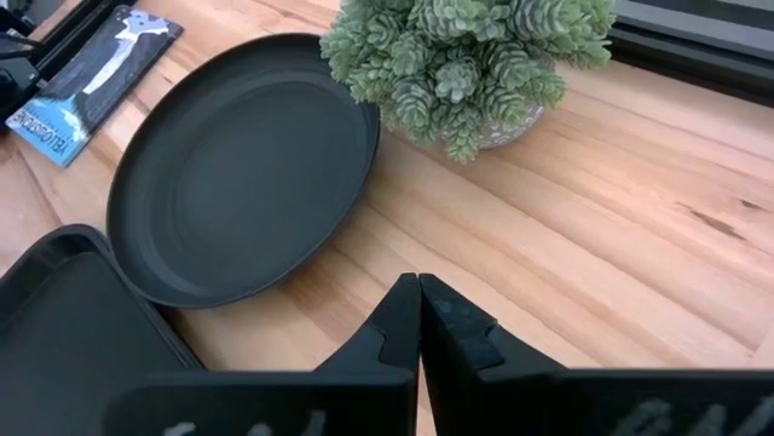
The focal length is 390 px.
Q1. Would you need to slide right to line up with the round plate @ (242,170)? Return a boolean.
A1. false

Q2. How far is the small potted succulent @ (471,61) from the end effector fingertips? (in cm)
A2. approx. 13.2 centimetres

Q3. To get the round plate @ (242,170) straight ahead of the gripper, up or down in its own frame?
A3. down

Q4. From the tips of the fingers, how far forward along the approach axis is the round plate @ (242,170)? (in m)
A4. approx. 0.240 metres

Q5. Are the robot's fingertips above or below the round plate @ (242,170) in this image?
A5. below

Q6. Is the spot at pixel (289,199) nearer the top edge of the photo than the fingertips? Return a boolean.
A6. true

